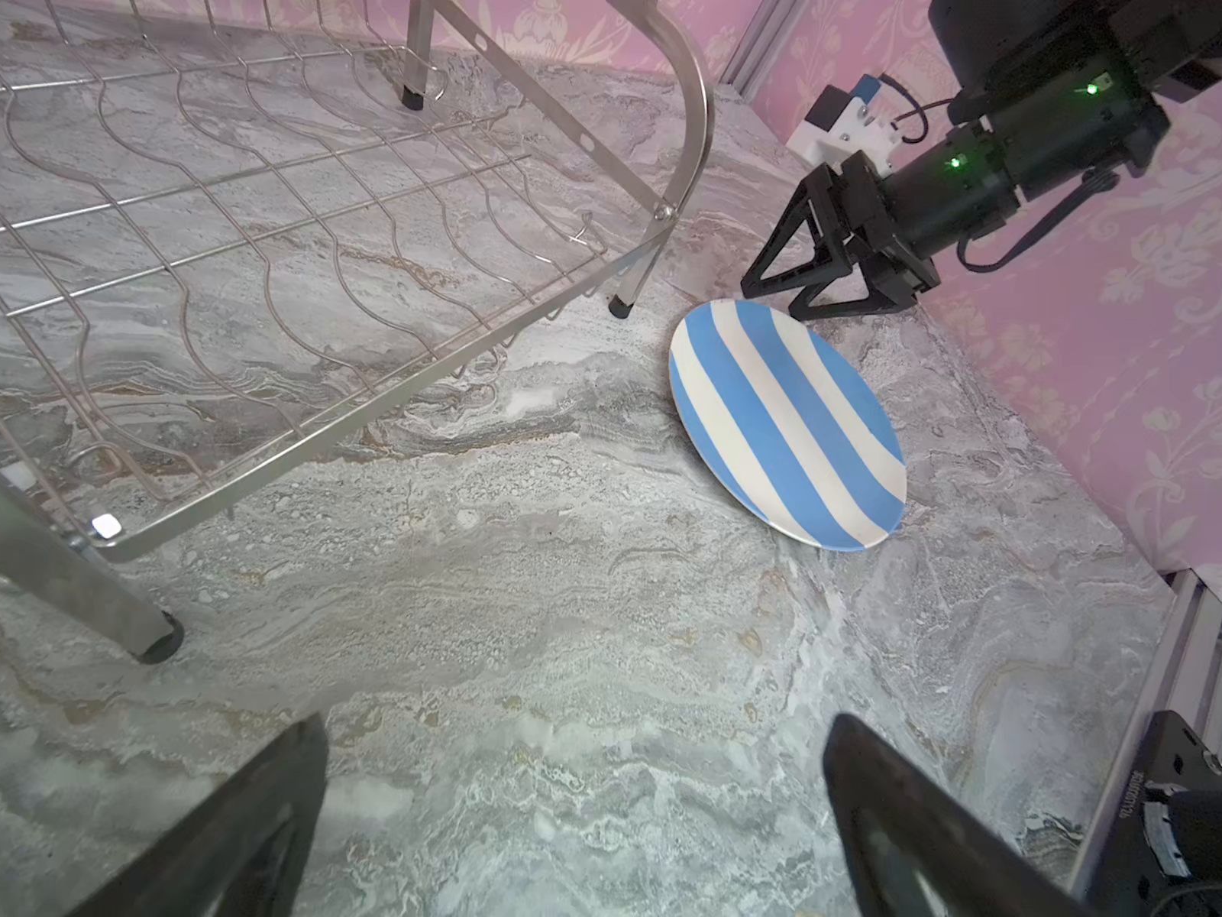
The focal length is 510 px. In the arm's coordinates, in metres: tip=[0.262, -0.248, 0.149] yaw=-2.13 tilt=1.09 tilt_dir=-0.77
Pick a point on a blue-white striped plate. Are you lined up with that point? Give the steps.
Blue-white striped plate: pixel (787, 425)
Where the gripper would land if lowered straight down: (445, 781)
Error right in the image ≈ 0.220 m
Error up in the image ≈ 0.216 m
Image right, in the arm's axes = (cos(yaw), sin(yaw)) = (cos(-2.13), sin(-2.13)) = (-0.531, -0.848)
Image up, in the arm's axes = (-sin(yaw), cos(yaw)) = (0.848, -0.531)
Move = error right × image right + error up × image up = 0.220 × (-0.531, -0.848) + 0.216 × (0.848, -0.531) = (0.066, -0.301) m
Goal = tip + move = (0.262, -0.248) + (0.066, -0.301) = (0.328, -0.549) m
Distance to move = √(0.066² + (-0.301)²) = 0.308 m
Lined up (within 0.02 m)? 0.308 ≥ 0.02, so no
